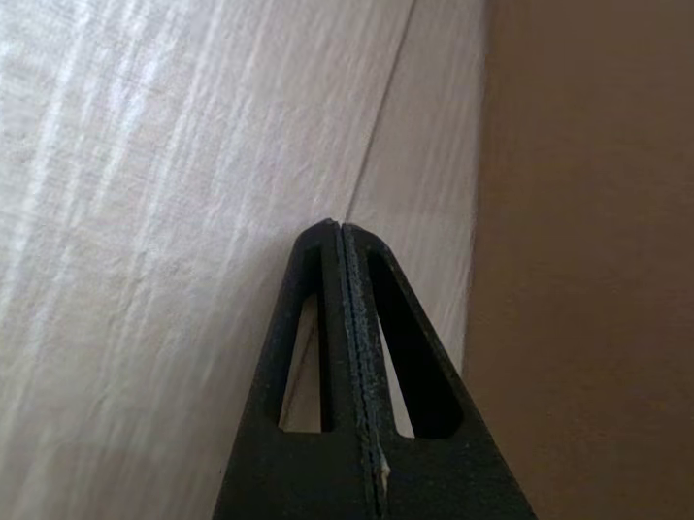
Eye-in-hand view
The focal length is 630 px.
Compute the depth of the surface at column 247, row 252 in camera coordinates.
Answer: approx. 5 inches
Please tell me the depth of the surface at column 16, row 35 as seen from the camera.
Answer: approx. 4 inches
What's the distance from my viewpoint to the surface at column 423, row 506?
Answer: approx. 3 inches
How far back from the lens is the surface at column 222, row 360?
Answer: approx. 5 inches
I'm wondering how far the surface at column 423, row 506 is from the surface at column 183, row 93.
Answer: approx. 4 inches
depth from camera for the surface at column 183, row 93
Answer: approx. 5 inches
depth from camera for the surface at column 162, row 424
Answer: approx. 5 inches
Find the depth of the surface at column 105, row 431.
Answer: approx. 5 inches
